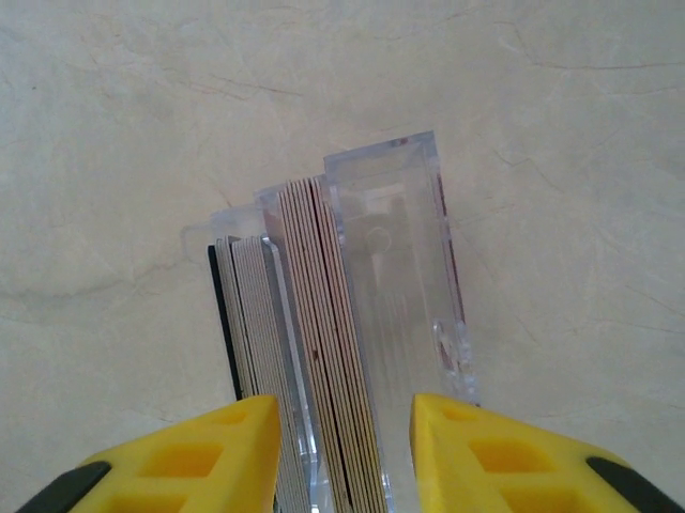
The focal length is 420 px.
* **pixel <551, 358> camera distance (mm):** 171
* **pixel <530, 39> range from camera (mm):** 165
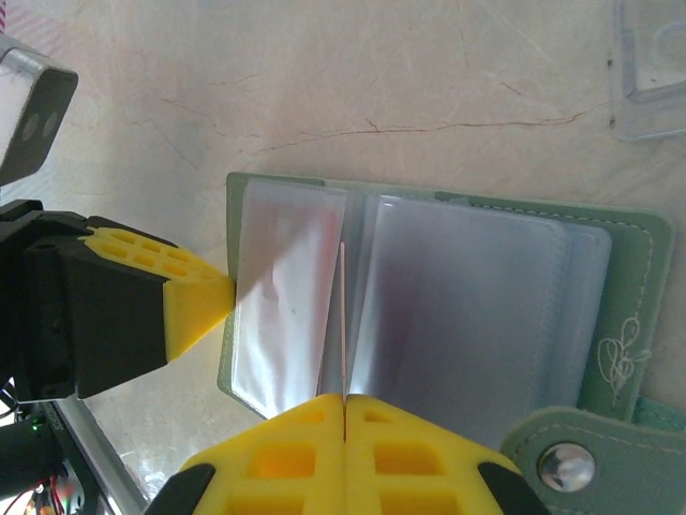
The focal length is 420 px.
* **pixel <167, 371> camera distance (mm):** 248
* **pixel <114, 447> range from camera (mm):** 310
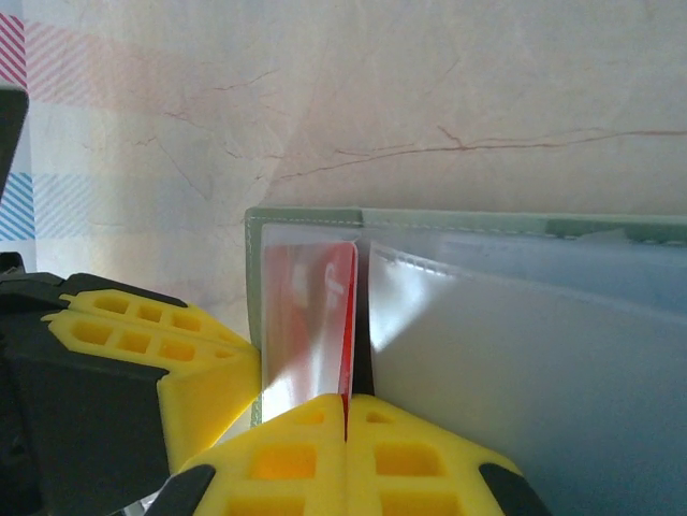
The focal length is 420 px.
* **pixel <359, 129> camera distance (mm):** 107
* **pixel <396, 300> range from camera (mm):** 93
